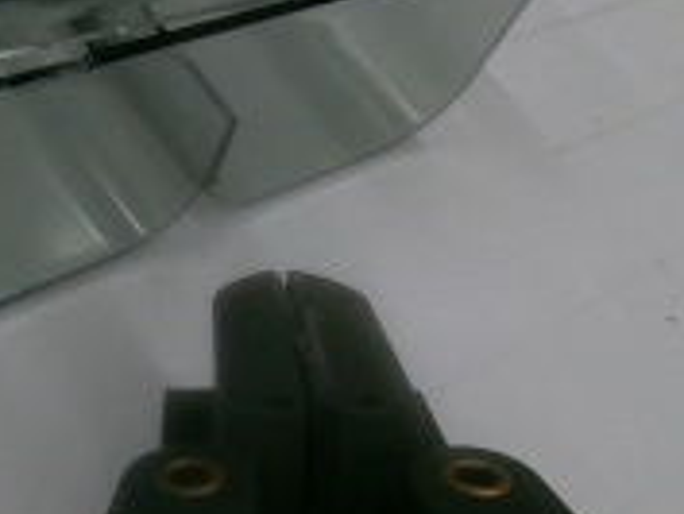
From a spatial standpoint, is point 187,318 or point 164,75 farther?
point 187,318

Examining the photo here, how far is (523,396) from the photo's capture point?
140 mm

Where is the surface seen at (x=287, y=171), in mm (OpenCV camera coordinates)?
(-9, -14, 141)

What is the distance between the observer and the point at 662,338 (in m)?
0.16

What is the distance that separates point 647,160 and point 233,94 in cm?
11.2

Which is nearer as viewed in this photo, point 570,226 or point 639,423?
point 639,423

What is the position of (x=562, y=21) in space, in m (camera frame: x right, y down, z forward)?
(0.050, -0.055, 0.212)

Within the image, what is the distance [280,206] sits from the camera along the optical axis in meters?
0.14

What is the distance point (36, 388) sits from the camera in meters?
0.11

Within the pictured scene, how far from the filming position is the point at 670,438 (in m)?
0.15

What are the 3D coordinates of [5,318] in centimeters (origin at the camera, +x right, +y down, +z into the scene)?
(-4.8, 0.9, 11.3)

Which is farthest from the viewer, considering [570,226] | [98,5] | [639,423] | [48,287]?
[570,226]

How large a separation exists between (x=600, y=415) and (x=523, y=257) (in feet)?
0.10

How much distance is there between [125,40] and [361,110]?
58 mm

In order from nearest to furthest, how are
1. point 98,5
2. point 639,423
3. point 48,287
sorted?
1. point 98,5
2. point 48,287
3. point 639,423

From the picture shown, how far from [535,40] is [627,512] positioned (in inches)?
4.39

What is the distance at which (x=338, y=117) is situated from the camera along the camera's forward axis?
0.446 feet

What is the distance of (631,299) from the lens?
0.16 metres

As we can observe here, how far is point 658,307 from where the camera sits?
6.50 inches

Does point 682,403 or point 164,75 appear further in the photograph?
point 682,403

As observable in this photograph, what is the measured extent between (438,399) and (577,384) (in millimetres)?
28

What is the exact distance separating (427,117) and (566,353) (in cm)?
4.9

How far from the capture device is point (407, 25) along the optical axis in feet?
0.41
